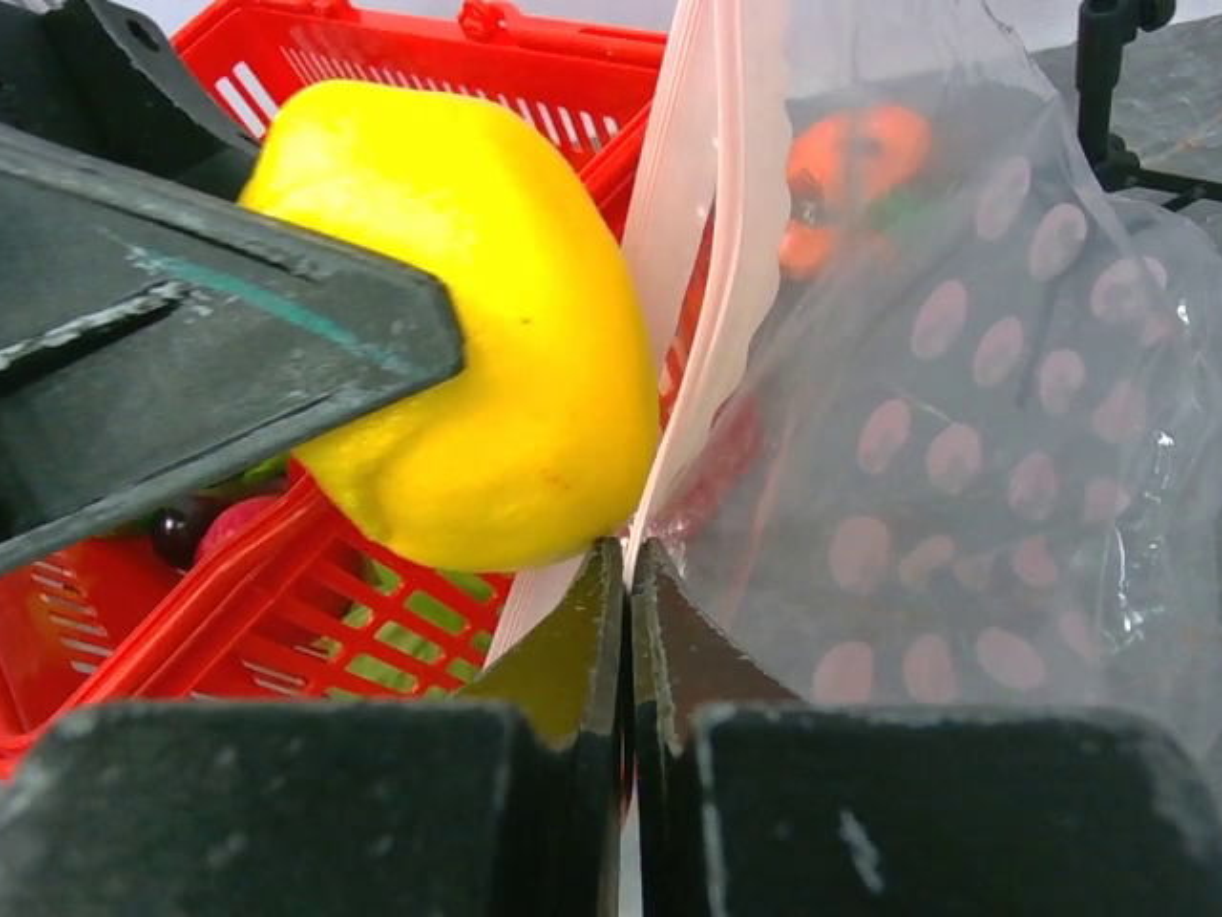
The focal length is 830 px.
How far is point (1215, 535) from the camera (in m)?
0.366
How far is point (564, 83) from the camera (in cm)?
34.8
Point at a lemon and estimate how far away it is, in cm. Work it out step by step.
Position in the image: (487, 472)
Opposite edges: (406, 90), (508, 571)
Apparent span = √((508 - 406)² + (571 - 90)²) = 492 px
Actual span ≈ 7.2 cm
Distance from the camera = focal length × actual span / apparent span = 830 × 7.2 / 492 = 12.1 cm
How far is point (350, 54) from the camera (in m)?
0.480
